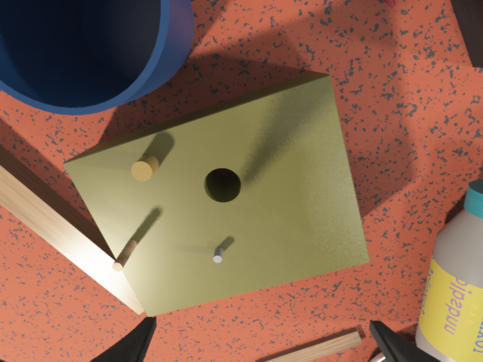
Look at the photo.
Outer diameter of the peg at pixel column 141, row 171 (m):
0.010
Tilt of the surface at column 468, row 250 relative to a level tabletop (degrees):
63
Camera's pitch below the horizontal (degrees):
69
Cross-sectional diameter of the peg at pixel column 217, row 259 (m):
0.005
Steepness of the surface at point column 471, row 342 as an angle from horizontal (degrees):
30
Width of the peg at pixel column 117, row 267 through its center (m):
0.005
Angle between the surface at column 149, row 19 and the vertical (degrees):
90
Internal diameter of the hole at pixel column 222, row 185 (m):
0.018
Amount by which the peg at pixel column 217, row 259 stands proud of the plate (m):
0.008
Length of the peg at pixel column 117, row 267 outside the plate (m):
0.020
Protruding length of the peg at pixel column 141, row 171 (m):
0.011
